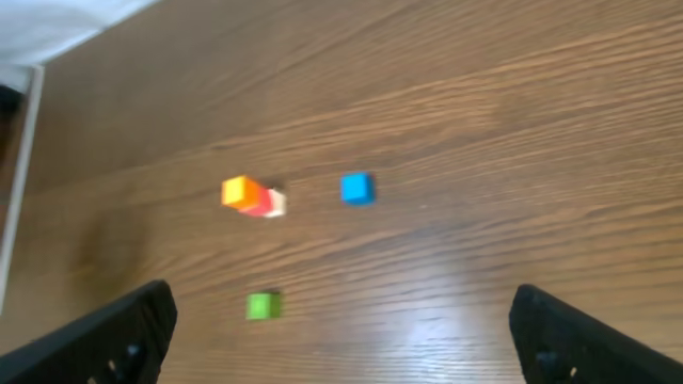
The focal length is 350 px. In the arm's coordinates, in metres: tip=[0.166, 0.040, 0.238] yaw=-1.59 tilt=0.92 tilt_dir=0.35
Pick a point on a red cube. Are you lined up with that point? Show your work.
Red cube: pixel (258, 205)
Spot straight below the gripper: (461, 316)
Gap right in the picture ≈ -0.199 m
Gap up in the picture ≈ 0.113 m
Picture right, in the arm's axes = (cos(yaw), sin(yaw)) = (cos(-1.59), sin(-1.59)) = (-0.019, -1.000)
Picture up, in the arm's axes = (-sin(yaw), cos(yaw)) = (1.000, -0.019)
Move = gap right * picture right + gap up * picture up = -0.199 * (-0.019, -1.000) + 0.113 * (1.000, -0.019) = (0.117, 0.197) m
Goal = tip + move = (0.166, 0.040) + (0.117, 0.197) = (0.283, 0.237) m
Length of the move = sqrt(0.117^2 + 0.197^2) = 0.229 m
Lined up (within 0.02 m)? 0.229 >= 0.02, so no
